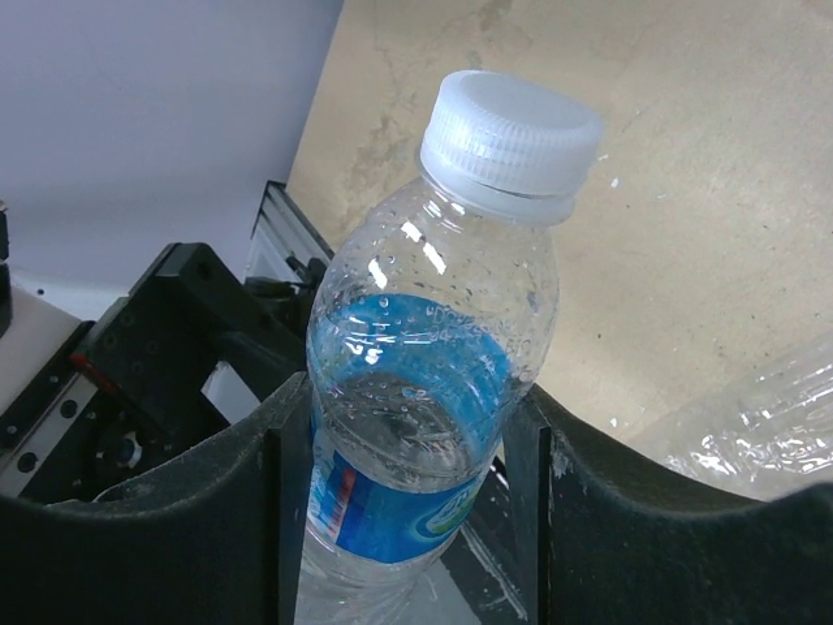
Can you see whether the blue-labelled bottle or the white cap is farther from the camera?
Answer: the blue-labelled bottle
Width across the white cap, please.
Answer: 29 mm
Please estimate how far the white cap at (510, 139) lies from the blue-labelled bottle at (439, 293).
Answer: 35 mm
